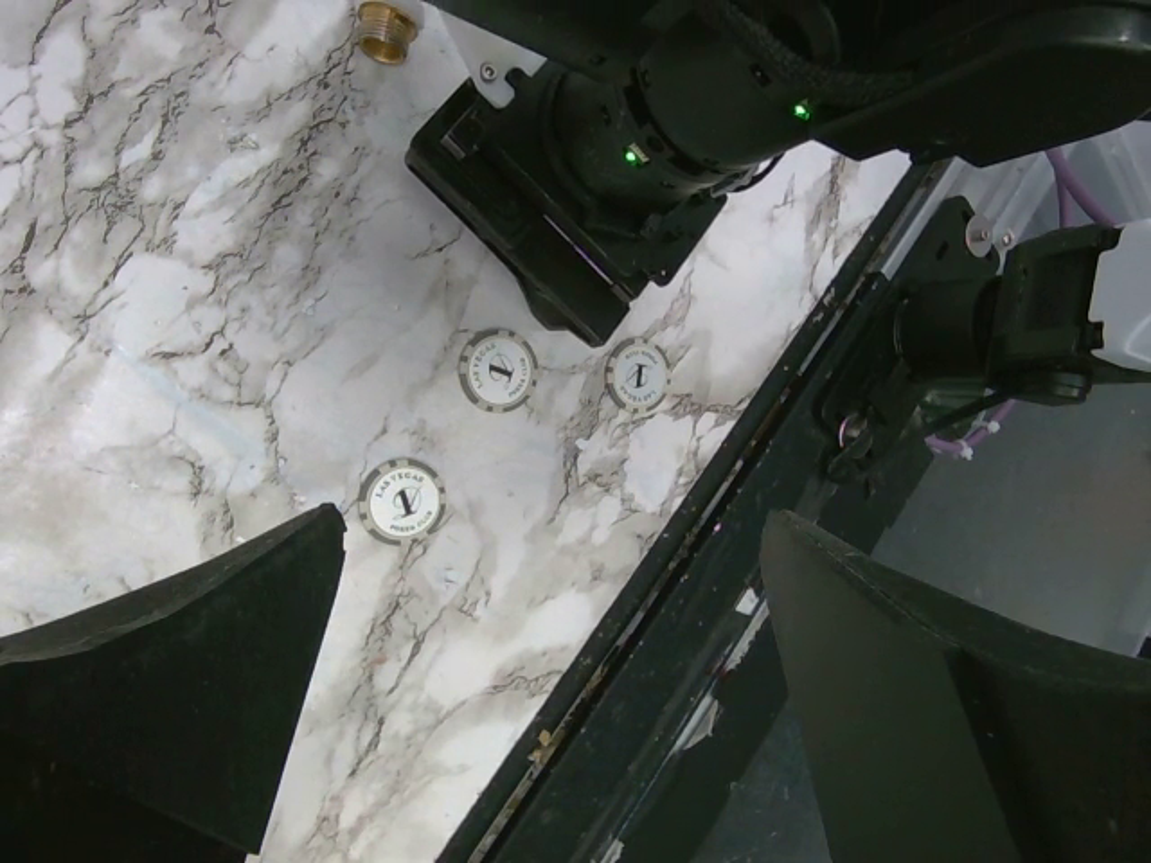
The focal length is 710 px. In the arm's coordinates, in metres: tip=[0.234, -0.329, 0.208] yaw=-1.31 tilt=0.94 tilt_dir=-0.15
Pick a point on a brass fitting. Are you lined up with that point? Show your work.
Brass fitting: pixel (389, 31)
Going straight down, the gripper lands at: (364, 465)
Offset right in the image: about 0.005 m
Offset up in the image: about 0.179 m
Image right, in the arm's axes = (cos(yaw), sin(yaw)) = (cos(-1.31), sin(-1.31)) = (0.258, -0.966)
Image up, in the arm's axes = (-sin(yaw), cos(yaw)) = (0.966, 0.258)
Move = offset right * image right + offset up * image up = 0.005 * (0.258, -0.966) + 0.179 * (0.966, 0.258) = (0.174, 0.041) m
Goal = tip + move = (0.234, -0.329) + (0.174, 0.041) = (0.408, -0.288) m
Distance to move = sqrt(0.174^2 + 0.041^2) = 0.179 m
Lined up (within 0.02 m)? 0.179 >= 0.02, so no
